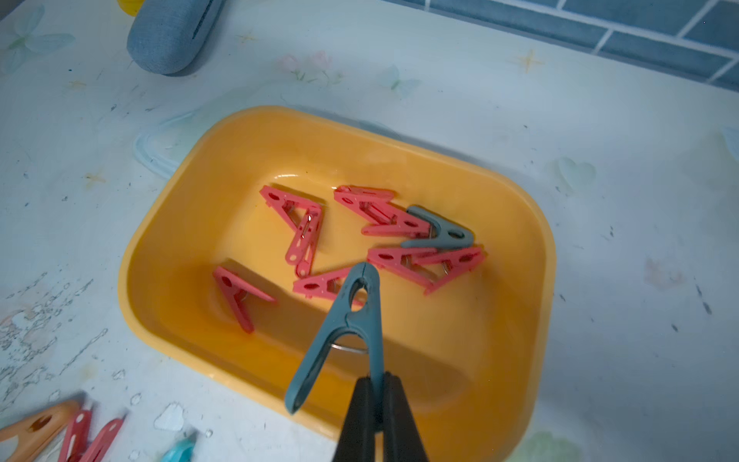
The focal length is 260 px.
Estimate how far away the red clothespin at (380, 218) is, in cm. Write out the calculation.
Real span ~ 3.7 cm
Edges: (379, 235), (384, 189)
Span in pixels = sqrt((384 - 379)**2 + (235 - 189)**2) = 46 px
Depth = focal length * real span / span in pixels = 260 * 3.7 / 46 = 20.9 cm
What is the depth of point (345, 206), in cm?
23.8
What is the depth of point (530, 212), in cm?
16.3
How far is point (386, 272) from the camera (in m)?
0.218
